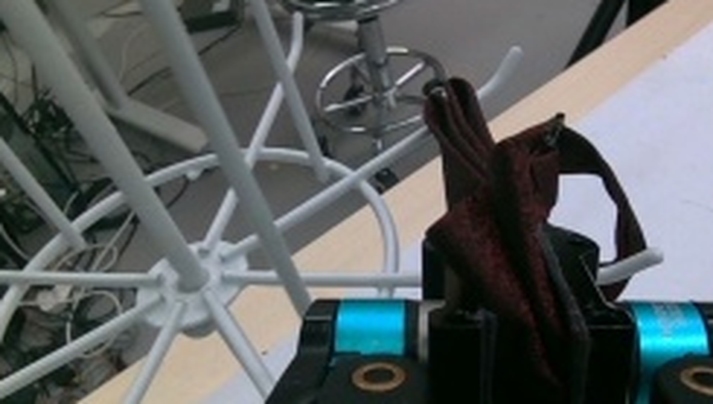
In this image, point (x=114, y=45) is behind point (x=659, y=274) by roughly 187 centimeters.
Between point (x=216, y=181) and point (x=656, y=210), the one that lies farther from the camera is point (x=216, y=181).
Seen from the camera, point (x=455, y=13) lies at a depth of 195 centimeters.
The distance separating point (x=114, y=45) and point (x=216, y=181) is roughly 86 centimeters.
